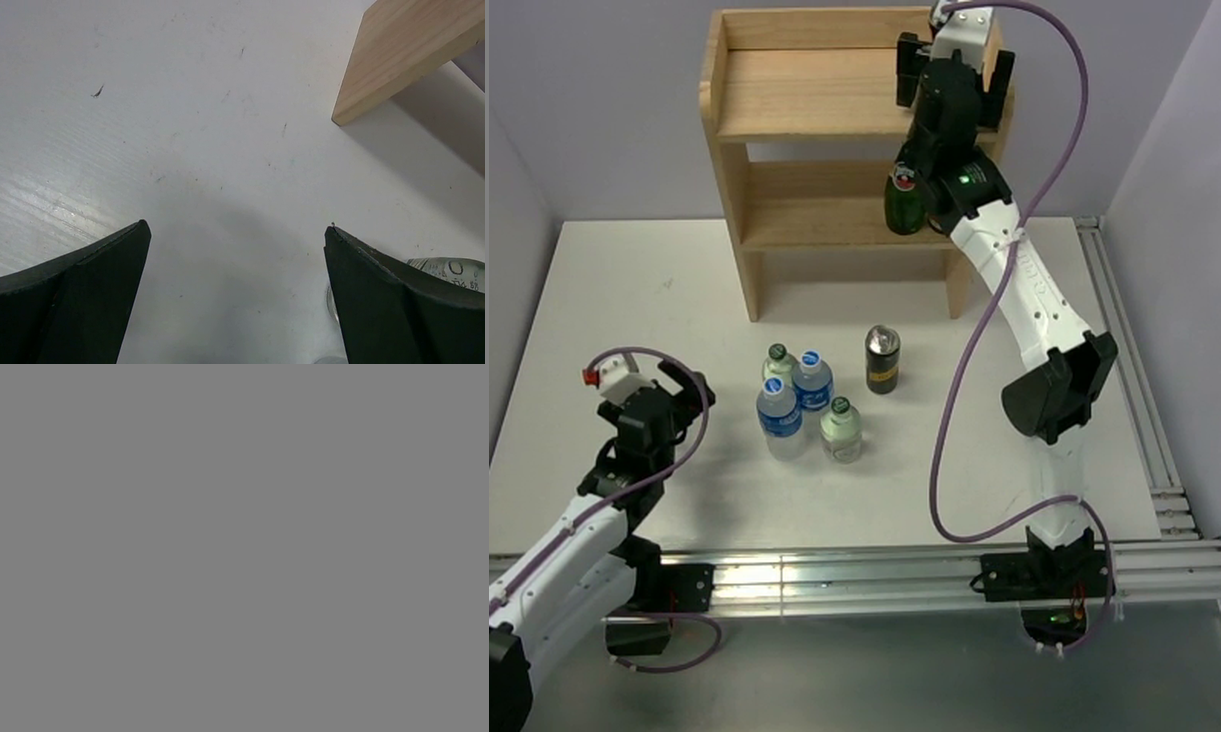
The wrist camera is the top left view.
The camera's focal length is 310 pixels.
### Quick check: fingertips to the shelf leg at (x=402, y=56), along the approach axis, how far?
I'd say 19.7 cm.

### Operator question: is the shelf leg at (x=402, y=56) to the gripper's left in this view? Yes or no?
No.

